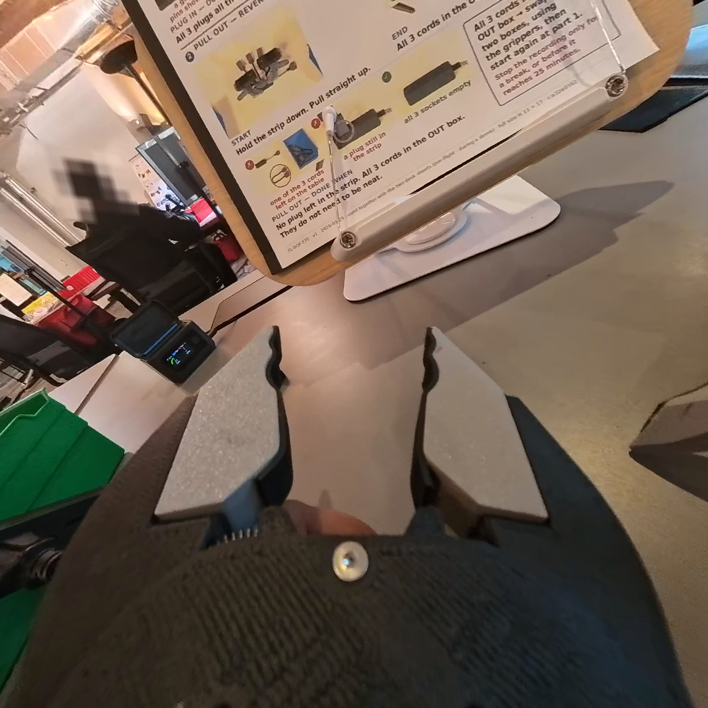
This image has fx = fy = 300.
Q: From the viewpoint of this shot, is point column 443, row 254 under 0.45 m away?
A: Yes
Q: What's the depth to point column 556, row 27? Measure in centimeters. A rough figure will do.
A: 20
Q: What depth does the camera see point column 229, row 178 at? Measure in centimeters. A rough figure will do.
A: 23
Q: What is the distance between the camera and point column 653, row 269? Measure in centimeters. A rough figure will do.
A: 19
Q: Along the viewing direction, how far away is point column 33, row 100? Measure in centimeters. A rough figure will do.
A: 391
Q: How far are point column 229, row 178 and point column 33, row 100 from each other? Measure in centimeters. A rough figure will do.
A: 639
